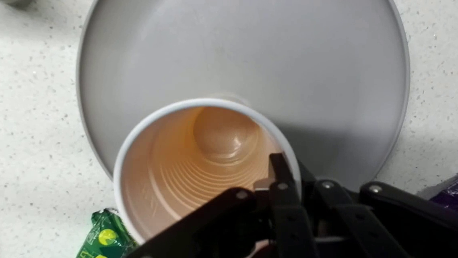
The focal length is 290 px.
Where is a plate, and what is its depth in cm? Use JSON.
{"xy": [307, 57], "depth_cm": 24.2}
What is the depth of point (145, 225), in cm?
17.0
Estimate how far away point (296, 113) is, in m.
0.26
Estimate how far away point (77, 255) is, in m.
0.27
